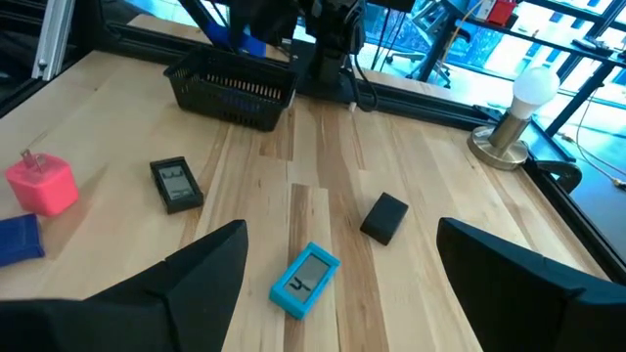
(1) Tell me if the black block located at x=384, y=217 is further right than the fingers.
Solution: Yes
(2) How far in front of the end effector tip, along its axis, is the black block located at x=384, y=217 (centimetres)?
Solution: 21.8 cm
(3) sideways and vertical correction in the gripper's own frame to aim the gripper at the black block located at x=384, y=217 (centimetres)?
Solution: 6.1 cm right, then 11.2 cm down
